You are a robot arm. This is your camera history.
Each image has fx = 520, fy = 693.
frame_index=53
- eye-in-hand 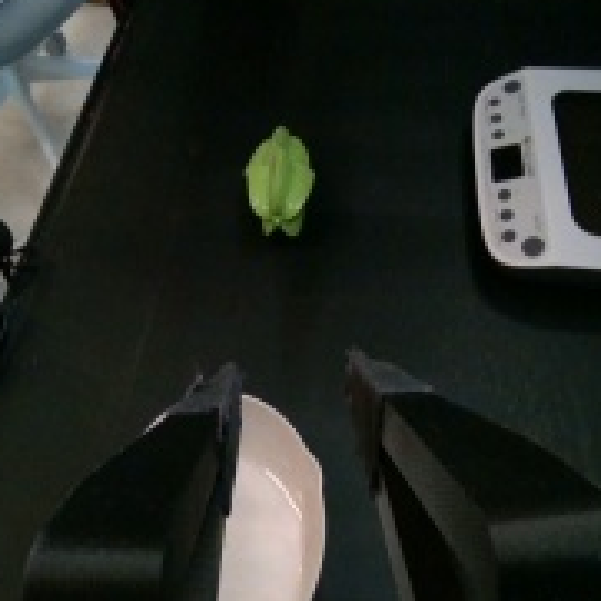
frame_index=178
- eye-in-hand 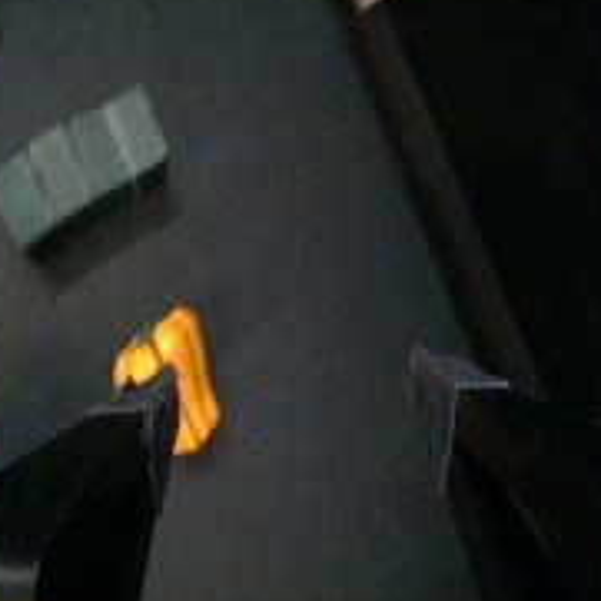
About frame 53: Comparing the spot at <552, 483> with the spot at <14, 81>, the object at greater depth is the spot at <14, 81>.
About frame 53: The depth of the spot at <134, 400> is 33 cm.
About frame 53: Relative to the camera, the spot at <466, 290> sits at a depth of 36 cm.
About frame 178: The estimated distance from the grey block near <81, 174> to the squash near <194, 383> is 10 cm.
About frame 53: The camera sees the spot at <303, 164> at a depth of 38 cm.
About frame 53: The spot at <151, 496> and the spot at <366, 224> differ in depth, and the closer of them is the spot at <151, 496>.
